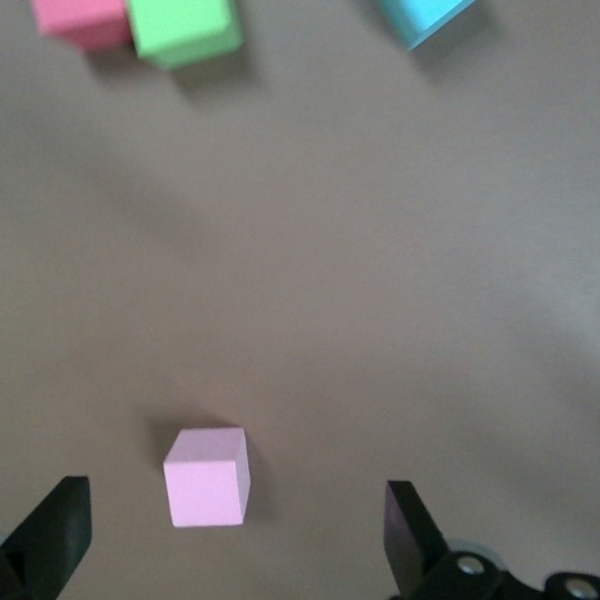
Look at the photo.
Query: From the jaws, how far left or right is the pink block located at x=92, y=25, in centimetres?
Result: left: 10.9
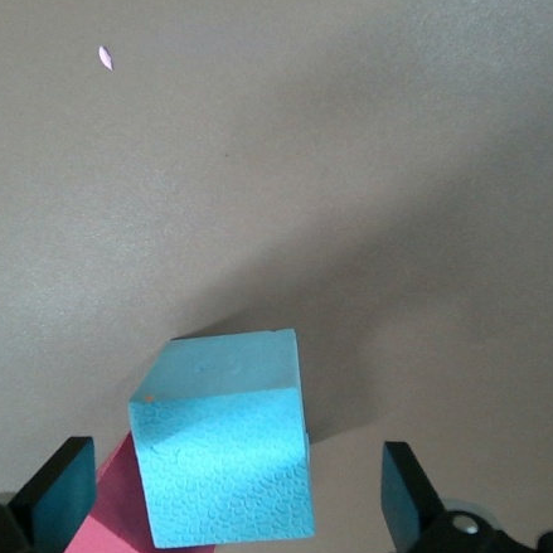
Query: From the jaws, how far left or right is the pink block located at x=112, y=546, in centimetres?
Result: left: 4.8
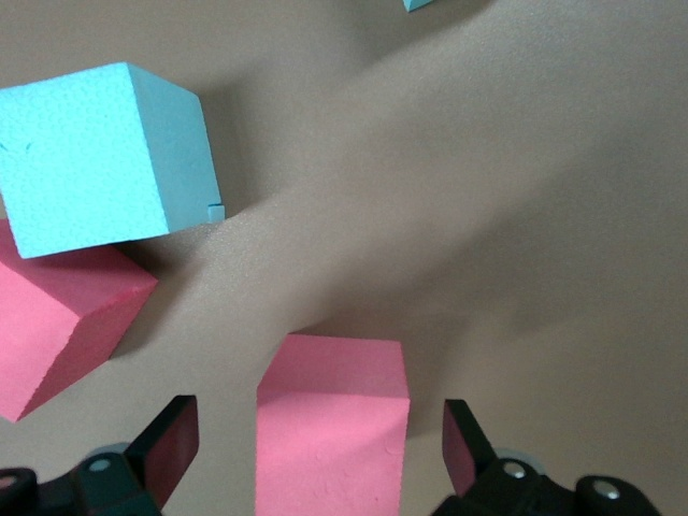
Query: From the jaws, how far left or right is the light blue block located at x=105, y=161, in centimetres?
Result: left: 7.4
